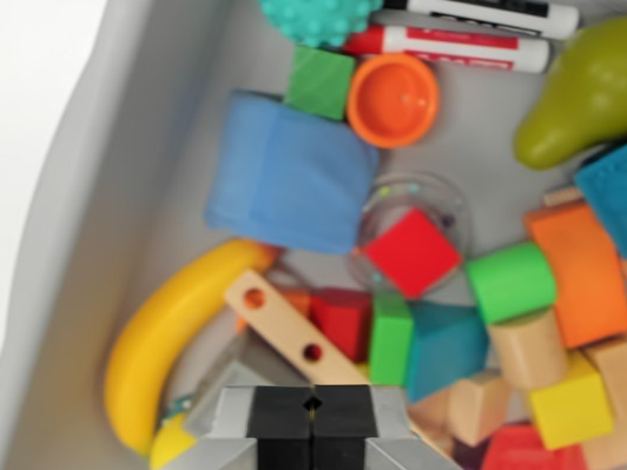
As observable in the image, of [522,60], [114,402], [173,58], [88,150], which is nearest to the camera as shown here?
[88,150]

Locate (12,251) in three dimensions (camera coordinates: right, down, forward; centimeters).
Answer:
(-19.6, 1.1, 39.9)

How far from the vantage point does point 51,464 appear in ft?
1.232

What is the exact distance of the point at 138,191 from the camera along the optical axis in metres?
0.331

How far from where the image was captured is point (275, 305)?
35.9 cm

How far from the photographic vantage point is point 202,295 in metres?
0.367

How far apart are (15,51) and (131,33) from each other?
15.4 centimetres

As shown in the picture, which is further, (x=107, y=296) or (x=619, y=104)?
(x=107, y=296)

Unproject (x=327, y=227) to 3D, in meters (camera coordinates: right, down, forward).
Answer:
(0.008, -0.004, 0.346)

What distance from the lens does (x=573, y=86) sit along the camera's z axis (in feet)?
1.014

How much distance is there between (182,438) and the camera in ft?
1.226

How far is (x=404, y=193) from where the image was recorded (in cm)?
37.5

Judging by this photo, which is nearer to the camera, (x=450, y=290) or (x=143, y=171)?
(x=143, y=171)

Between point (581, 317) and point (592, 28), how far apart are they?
0.575 feet

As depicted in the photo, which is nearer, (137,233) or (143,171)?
(143,171)

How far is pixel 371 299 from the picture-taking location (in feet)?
1.250

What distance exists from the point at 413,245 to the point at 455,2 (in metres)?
0.139

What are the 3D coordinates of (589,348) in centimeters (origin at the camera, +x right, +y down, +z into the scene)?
(18.1, 7.4, 38.6)

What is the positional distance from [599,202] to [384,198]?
0.123 meters

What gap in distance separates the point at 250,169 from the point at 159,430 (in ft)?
0.678

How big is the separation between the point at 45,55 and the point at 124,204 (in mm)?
118

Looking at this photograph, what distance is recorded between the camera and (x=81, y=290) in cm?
31.2

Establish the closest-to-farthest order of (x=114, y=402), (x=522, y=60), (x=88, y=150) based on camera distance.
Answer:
(x=88, y=150), (x=522, y=60), (x=114, y=402)
